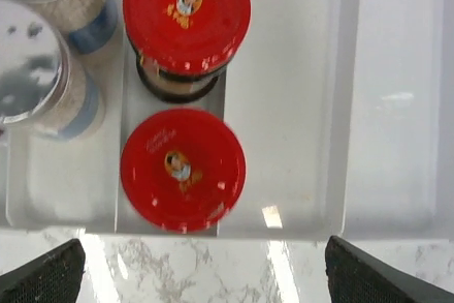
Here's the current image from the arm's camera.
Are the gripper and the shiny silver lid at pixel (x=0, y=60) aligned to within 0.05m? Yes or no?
No.
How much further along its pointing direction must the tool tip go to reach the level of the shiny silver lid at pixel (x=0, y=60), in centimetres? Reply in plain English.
The shiny silver lid at pixel (x=0, y=60) lies ahead of the gripper tips, along the gripper axis, by 8.3cm.
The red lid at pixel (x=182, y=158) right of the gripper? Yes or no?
No.
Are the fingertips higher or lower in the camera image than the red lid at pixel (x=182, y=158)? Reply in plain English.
The fingertips are lower in the camera image.
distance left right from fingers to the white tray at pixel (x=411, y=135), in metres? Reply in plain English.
Compared with the fingertips, the white tray at pixel (x=411, y=135) sits off to the side by 0.189m right.
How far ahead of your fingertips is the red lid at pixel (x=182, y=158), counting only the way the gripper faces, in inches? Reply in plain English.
In the gripper's forward direction, the gap from the tips to the red lid at pixel (x=182, y=158) measures 2.6in.
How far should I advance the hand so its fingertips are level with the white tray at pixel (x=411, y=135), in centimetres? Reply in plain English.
In the gripper's forward direction, the gap from the tips to the white tray at pixel (x=411, y=135) measures 19.4cm.
